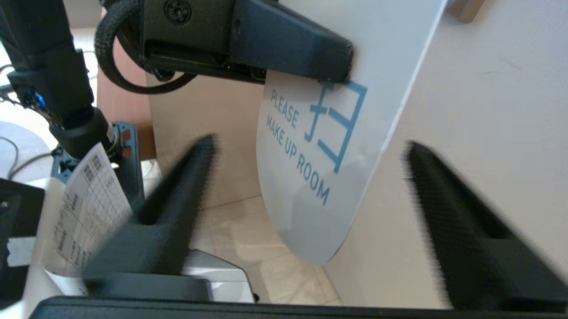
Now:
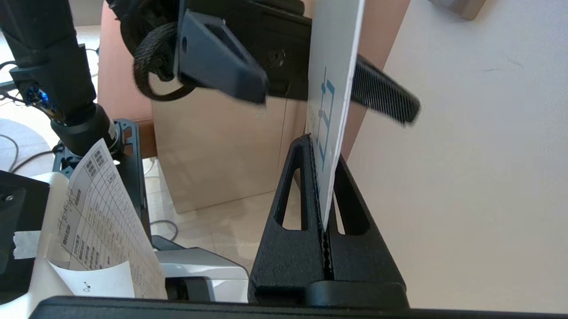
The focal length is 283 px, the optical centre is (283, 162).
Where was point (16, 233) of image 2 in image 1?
[10, 240]
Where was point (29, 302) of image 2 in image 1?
[23, 308]
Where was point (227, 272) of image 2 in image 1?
[227, 274]
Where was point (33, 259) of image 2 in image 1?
[27, 267]
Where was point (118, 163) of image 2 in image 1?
[116, 166]
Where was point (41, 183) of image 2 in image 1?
[37, 189]
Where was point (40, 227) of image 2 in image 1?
[35, 234]
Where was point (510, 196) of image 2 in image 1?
[509, 199]
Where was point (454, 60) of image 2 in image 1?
[452, 62]
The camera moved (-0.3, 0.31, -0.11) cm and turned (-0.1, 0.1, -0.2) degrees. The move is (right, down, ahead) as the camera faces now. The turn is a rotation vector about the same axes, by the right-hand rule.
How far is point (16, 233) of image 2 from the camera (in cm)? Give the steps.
In image 1: (10, 240)
Lens distortion: small
Corrected for the turn = (10, 240) rotated by (0.1, -0.1, 0.2) degrees = (9, 239)
Shift in x = 9 − 16 = -7 px, too small to triangulate
Estimated depth ≈ 18.6 cm
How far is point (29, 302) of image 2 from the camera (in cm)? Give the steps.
In image 1: (23, 308)
Lens distortion: small
Corrected for the turn = (23, 308) rotated by (0.1, -0.1, 0.2) degrees = (22, 307)
Shift in x = 22 − 29 = -7 px, too small to triangulate
Estimated depth ≈ 18.4 cm
